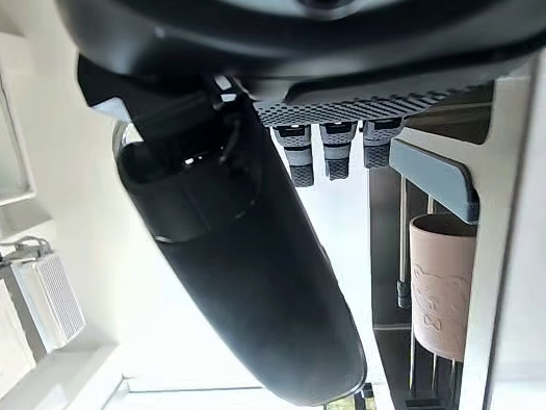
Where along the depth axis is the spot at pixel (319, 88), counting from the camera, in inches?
2.4 in.

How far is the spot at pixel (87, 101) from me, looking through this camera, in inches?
2.5 in.

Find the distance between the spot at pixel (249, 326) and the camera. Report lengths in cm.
7.4 cm.

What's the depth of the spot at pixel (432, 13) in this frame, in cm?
4.6 cm.

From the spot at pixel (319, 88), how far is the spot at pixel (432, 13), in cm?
2.3 cm.

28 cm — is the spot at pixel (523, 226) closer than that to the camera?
Yes.

